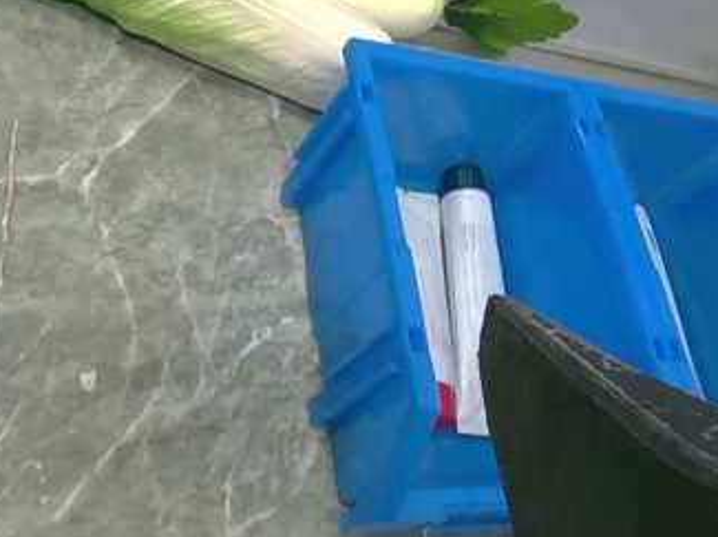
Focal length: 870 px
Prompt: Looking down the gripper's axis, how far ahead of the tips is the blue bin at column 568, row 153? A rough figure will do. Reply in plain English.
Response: It's 27 cm.

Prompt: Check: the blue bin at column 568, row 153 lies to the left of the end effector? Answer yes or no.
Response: No.

